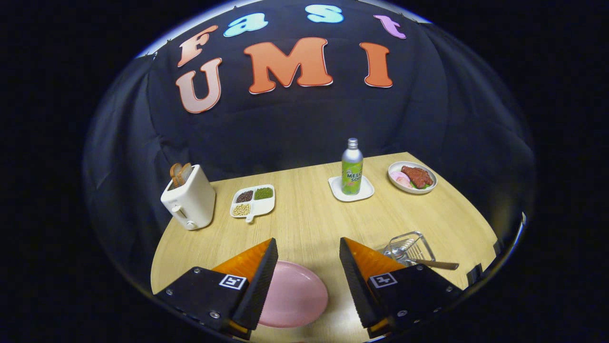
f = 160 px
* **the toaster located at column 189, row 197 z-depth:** 351 mm
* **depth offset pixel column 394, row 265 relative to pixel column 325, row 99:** -510 mm
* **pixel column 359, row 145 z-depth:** 735 mm
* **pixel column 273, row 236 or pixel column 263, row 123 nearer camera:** pixel column 273, row 236
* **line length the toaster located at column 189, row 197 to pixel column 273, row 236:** 275 mm
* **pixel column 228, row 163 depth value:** 770 mm
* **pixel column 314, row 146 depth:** 725 mm
